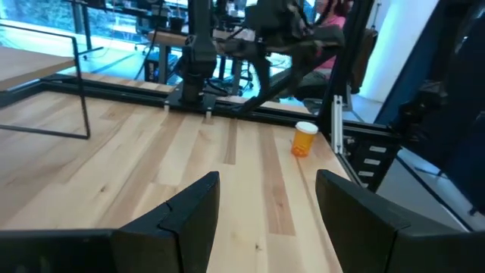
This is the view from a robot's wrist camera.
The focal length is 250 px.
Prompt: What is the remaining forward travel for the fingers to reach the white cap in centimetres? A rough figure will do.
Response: 40 centimetres

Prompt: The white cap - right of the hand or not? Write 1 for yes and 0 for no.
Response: 1

